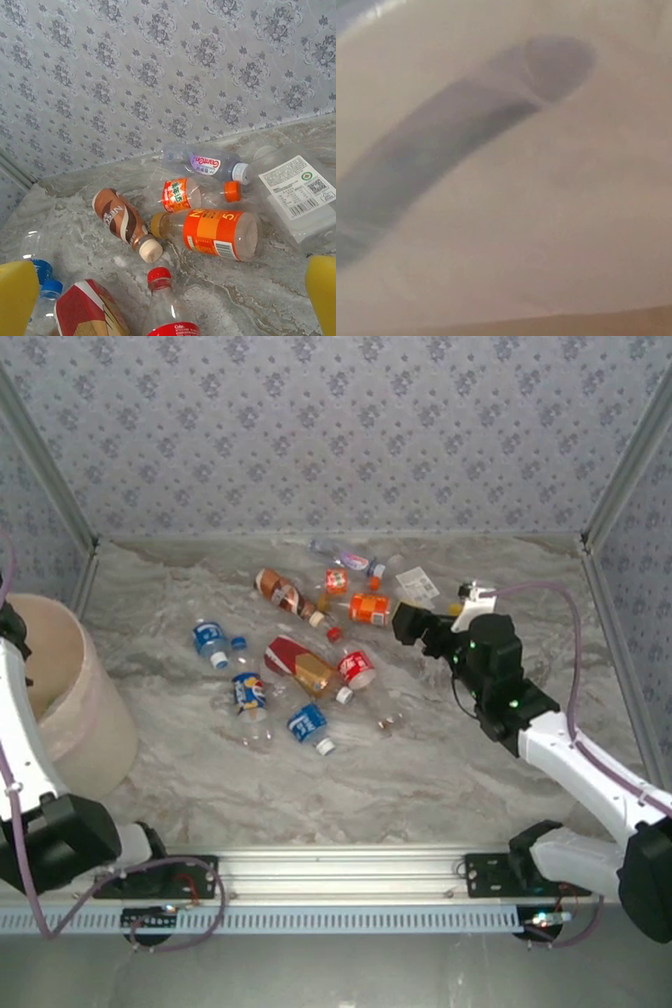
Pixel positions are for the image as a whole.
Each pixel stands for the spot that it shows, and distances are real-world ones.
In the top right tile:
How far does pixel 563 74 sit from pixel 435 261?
6.7 centimetres

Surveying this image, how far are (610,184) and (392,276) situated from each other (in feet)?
0.24

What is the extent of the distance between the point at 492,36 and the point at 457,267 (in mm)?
77

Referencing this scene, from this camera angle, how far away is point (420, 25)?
125mm

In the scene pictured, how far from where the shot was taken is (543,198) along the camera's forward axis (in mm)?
185

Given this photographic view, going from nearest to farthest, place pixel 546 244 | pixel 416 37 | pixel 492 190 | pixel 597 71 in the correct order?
pixel 416 37, pixel 597 71, pixel 492 190, pixel 546 244

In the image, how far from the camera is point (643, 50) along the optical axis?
14.4cm

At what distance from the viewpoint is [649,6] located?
0.13m

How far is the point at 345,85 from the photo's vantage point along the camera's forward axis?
12.8cm

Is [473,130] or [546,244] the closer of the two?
[473,130]

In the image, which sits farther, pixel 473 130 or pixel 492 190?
pixel 492 190

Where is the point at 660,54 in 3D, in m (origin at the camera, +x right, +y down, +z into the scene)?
(0.037, -0.027, 0.145)

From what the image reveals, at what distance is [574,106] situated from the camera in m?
0.16

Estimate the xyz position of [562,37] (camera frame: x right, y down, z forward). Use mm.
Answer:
(13, -29, 139)

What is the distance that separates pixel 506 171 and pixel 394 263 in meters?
0.04

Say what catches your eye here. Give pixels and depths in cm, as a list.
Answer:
- oval handle cutout (444,151): 15.4 cm

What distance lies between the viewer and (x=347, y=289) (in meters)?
0.16

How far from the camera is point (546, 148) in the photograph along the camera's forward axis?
170 mm
